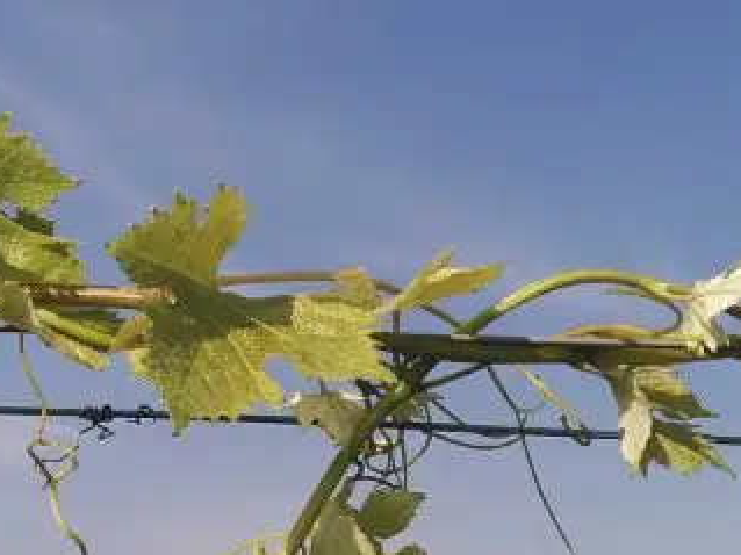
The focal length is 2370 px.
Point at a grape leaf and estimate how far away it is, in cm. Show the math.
Position in the image: (231, 323)
Endpoints: (112, 242), (384, 379)
Apparent size = √((384 - 112)² + (379 - 242)²) = 305 px
Real size ≈ 11.7 cm
Depth = focal length × real size / apparent size = 2370 × 11.7 / 305 = 90.9 cm
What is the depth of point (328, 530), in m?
0.99
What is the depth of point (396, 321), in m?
1.00
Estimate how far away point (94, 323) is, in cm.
99.7
